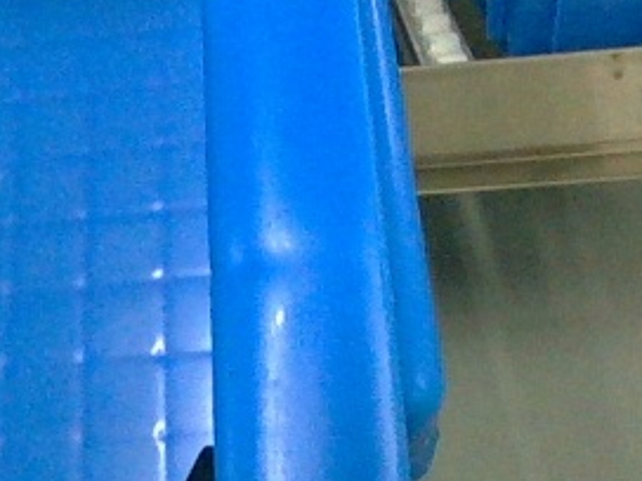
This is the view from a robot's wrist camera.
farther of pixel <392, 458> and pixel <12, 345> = pixel <12, 345>
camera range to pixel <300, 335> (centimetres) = 8.0
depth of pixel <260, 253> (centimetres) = 8.3
